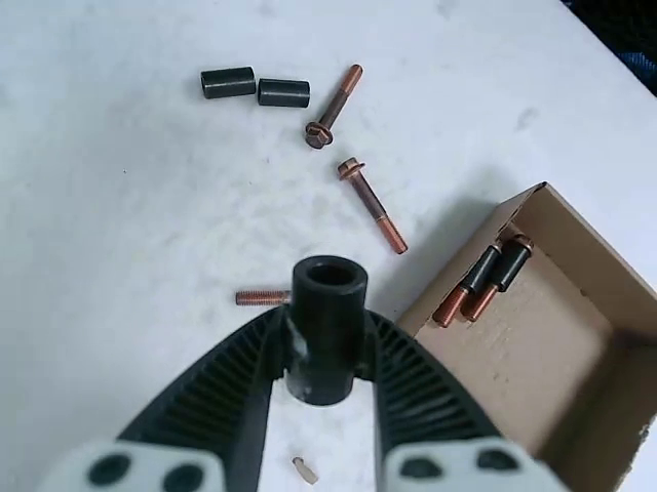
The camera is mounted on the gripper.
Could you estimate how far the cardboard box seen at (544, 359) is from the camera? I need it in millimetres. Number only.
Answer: 329
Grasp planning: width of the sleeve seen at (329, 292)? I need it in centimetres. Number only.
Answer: 2.0
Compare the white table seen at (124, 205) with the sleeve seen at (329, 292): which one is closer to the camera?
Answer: sleeve
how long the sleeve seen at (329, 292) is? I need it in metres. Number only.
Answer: 0.042
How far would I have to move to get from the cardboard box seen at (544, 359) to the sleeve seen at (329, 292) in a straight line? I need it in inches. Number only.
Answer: 10.7
